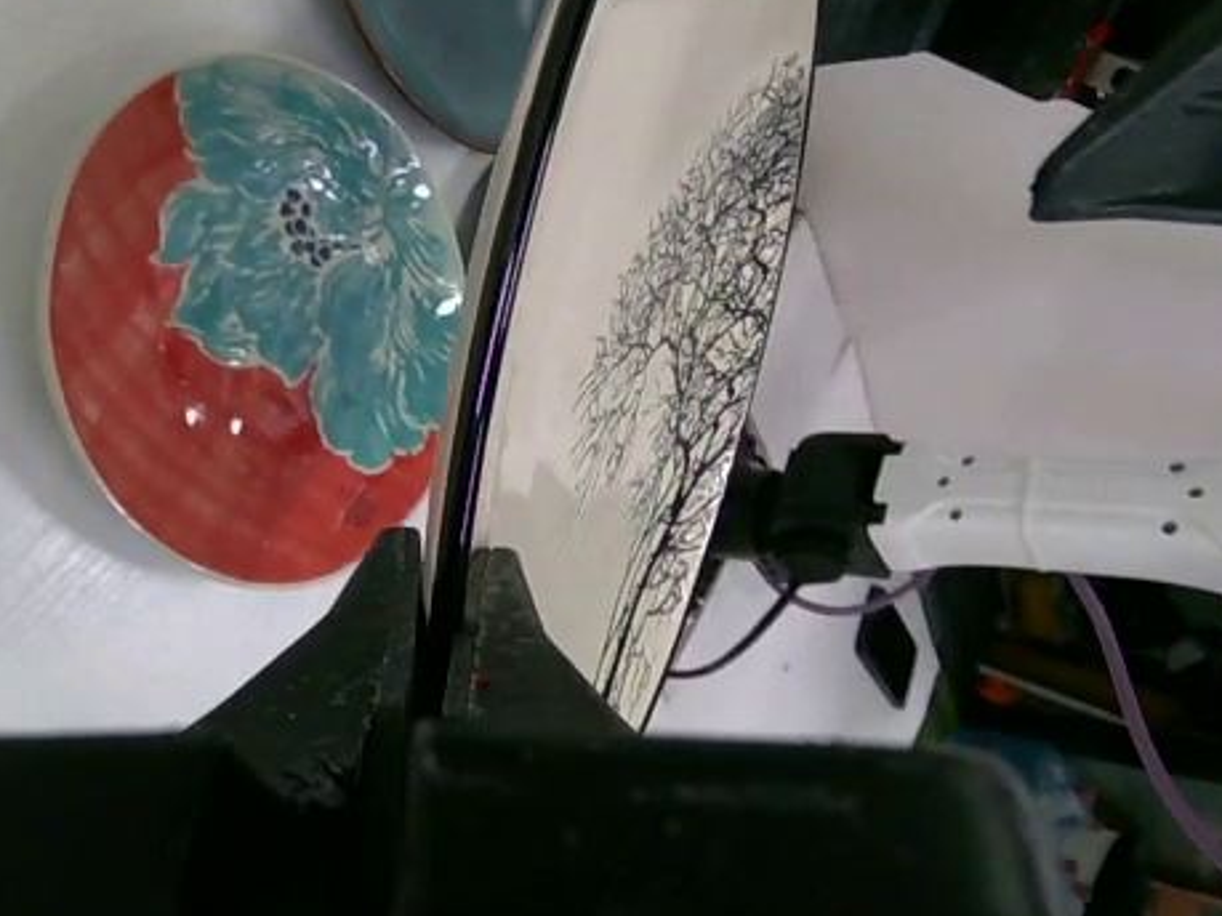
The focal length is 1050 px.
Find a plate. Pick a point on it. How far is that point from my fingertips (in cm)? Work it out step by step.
Where the fingertips would meet: at (447, 560), depth: about 14.9 cm
Plate: at (251, 307), depth: about 43.2 cm
Forward = object depth - fingertip depth = 43.2 - 14.9 = 28.3 cm
Right of the fingertips: about -9.2 cm
Down from the fingertips: about -7.3 cm
Straight-line distance = sqrt(forward^2 + right^2 + down^2) = sqrt(28.3^2 + (-9.2)^2 + (-7.3)^2) = 30.6 cm
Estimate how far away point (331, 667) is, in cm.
9.5
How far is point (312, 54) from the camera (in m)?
0.467
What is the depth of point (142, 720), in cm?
40.9
